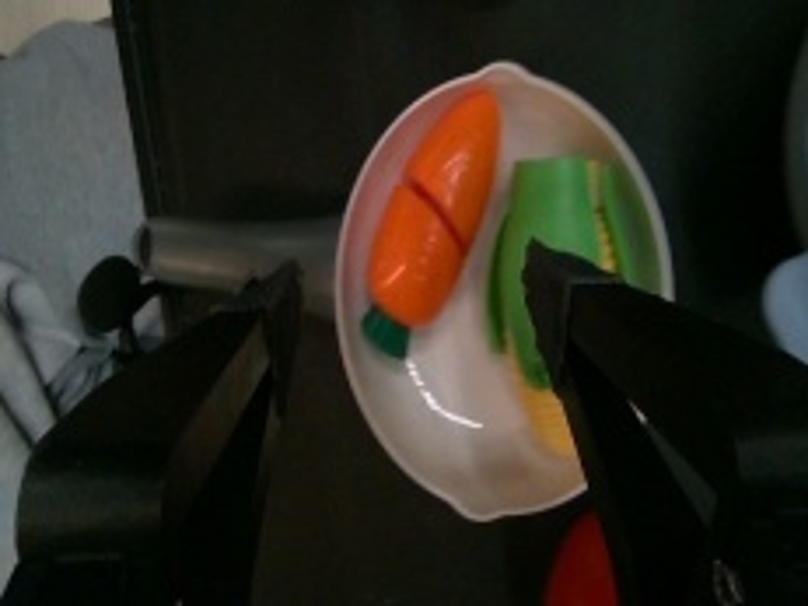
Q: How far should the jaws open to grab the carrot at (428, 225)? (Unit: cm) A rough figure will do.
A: 3 centimetres
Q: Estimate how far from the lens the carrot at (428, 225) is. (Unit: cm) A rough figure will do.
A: 21 centimetres
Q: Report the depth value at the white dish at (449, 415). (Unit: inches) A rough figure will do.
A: 9 inches
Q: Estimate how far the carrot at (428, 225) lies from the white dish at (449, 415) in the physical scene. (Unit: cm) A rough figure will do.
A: 6 centimetres
